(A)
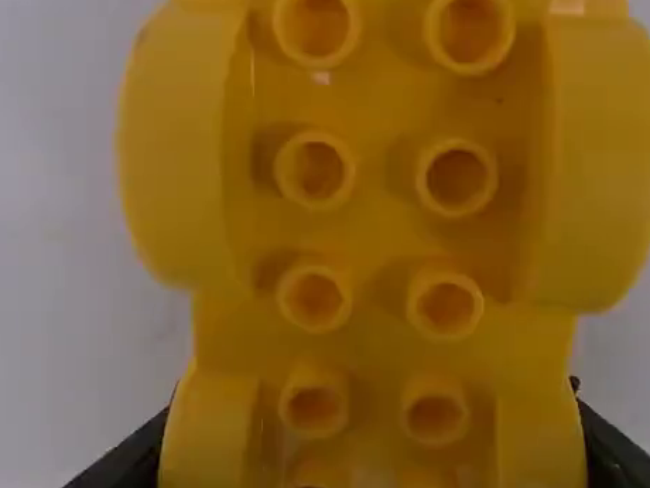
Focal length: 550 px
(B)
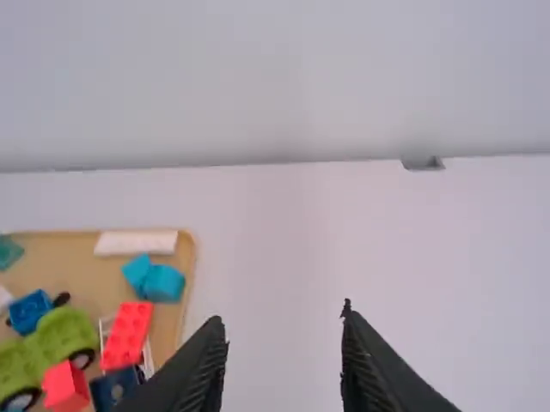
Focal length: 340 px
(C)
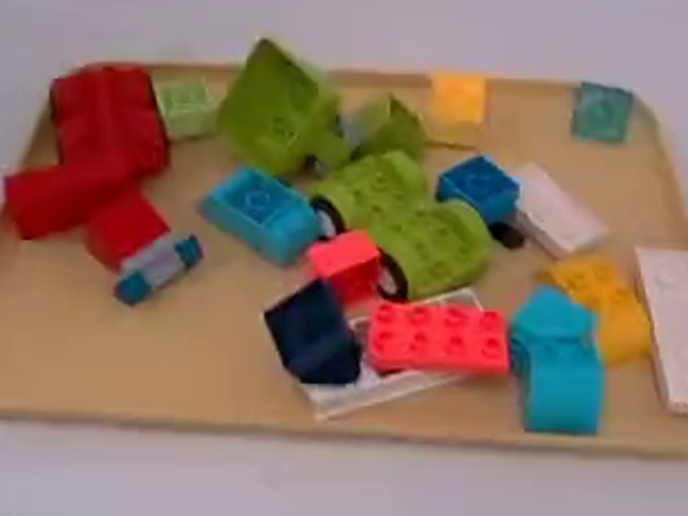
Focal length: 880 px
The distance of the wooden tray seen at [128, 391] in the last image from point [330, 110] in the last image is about 184 mm.
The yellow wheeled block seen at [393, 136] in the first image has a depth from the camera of 65 mm.
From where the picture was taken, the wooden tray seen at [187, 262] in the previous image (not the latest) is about 401 mm away.
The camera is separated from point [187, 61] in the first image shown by 61 mm.
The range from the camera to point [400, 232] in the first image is 69 mm.
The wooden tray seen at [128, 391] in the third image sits 408 mm from the camera.
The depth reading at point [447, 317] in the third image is 410 mm.
